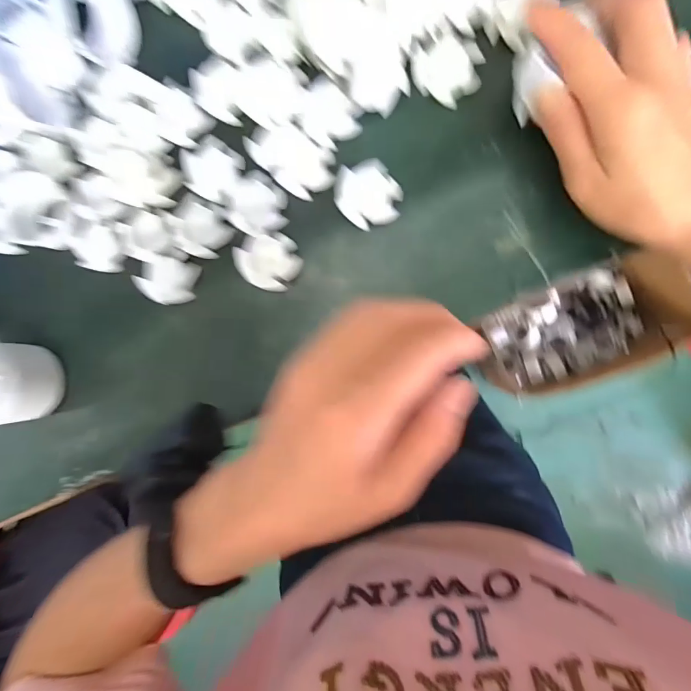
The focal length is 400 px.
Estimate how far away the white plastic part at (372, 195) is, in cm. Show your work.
Endpoints: (369, 159), (368, 230)
Real span ≈ 5.0 cm
Apparent span = √((369 − 368)² + (230 − 159)²) = 71 px
Depth = focal length × real span / apparent span = 400 × 5.0 / 71 = 28.2 cm
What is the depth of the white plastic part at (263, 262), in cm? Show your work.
Endpoints: (233, 261), (302, 261)
Real span ≈ 4.9 cm
Apparent span = 302 − 233 = 69 px
Depth = focal length × real span / apparent span = 400 × 4.9 / 69 = 28.4 cm
